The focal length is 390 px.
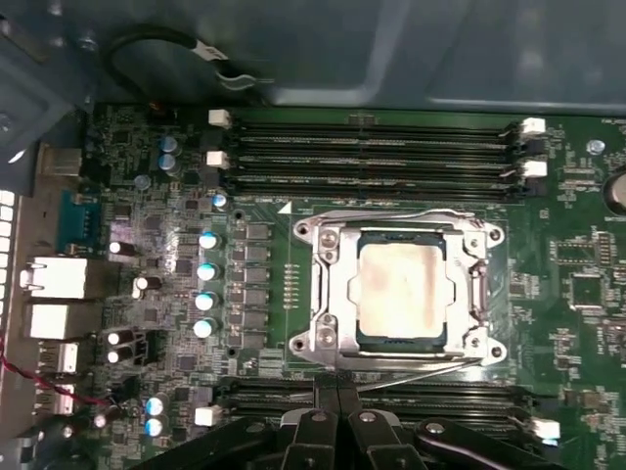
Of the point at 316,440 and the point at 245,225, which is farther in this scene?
the point at 245,225

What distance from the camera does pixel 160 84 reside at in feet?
0.59

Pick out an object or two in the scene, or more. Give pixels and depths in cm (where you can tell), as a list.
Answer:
- thin silvery cpu cover (333,284): 18.3 cm
- small square cpu (401,290): 18.0 cm
- thin wire lever (411,378)
- green circuit board (577,284): 18.7 cm

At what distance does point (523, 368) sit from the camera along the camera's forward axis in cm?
18.3

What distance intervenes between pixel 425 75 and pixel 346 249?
84 millimetres

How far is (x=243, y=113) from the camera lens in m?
0.20

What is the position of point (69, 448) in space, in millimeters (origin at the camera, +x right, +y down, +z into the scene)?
(-111, 97, 177)

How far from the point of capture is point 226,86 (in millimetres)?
181

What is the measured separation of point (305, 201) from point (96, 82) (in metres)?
0.11

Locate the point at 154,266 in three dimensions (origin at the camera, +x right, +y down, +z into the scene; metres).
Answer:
(-0.076, 0.014, 0.189)

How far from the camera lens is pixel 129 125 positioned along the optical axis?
19.8cm

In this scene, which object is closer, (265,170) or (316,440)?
(316,440)

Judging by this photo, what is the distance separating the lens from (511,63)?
6.15 inches

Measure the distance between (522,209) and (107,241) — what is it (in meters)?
0.21

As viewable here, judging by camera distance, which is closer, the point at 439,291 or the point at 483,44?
the point at 483,44

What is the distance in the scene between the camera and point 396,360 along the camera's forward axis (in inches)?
7.18

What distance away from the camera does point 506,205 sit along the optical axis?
192mm

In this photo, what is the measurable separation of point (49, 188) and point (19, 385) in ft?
0.28
